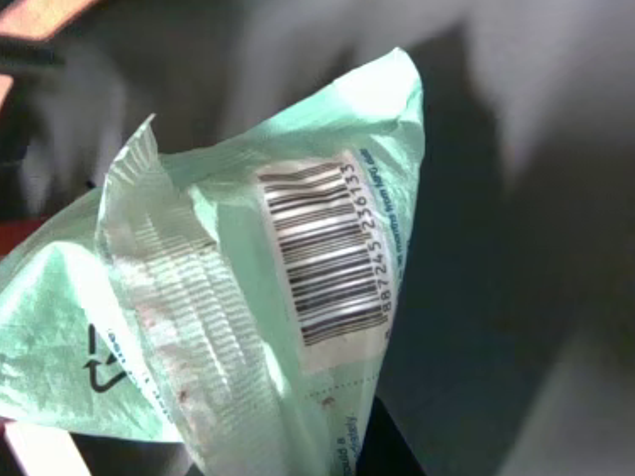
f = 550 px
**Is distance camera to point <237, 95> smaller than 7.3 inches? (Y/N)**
Y

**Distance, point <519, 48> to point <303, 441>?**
Close to 3.0 inches.

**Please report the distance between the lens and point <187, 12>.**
About 4.4 inches.

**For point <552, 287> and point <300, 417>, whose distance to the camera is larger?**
Point <552, 287> is the farther one.

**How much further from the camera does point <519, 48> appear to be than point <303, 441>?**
Point <519, 48> is 1.2 inches farther back.

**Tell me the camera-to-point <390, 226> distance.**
I'd say 3.0 inches.

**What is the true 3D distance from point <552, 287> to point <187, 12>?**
It comes to 3.6 inches.

